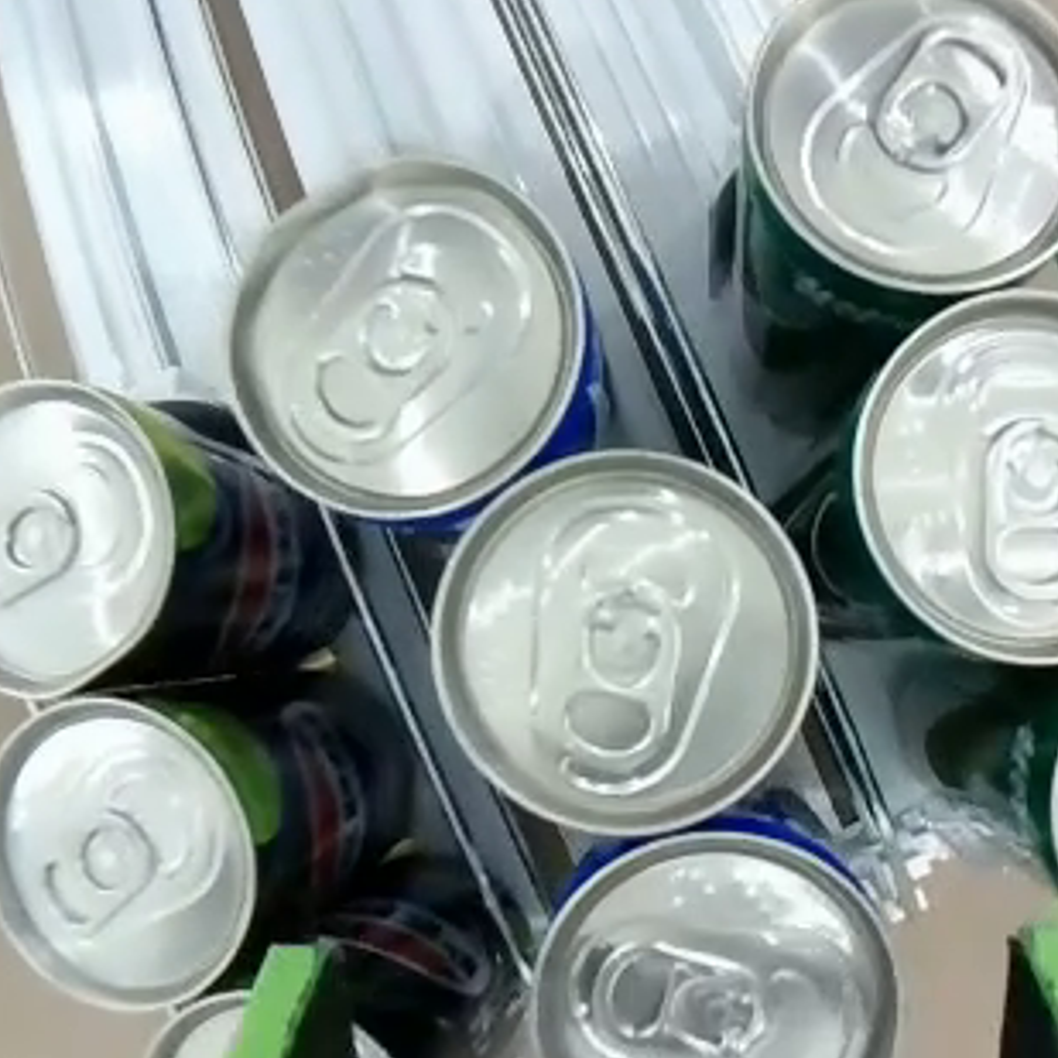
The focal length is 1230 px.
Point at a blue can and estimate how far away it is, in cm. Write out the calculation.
Position in the image: (419, 361)
Edges: (259, 445), (564, 249)
Span in pixels = sqrt((564 - 259)**2 + (445 - 249)**2) = 363 px
Actual span ~ 5.1 cm
Distance = focal length * actual span / span in pixels = 1230 * 5.1 / 363 = 17.3 cm
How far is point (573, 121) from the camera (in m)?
0.303
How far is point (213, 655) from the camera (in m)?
0.218
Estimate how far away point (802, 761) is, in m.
0.298
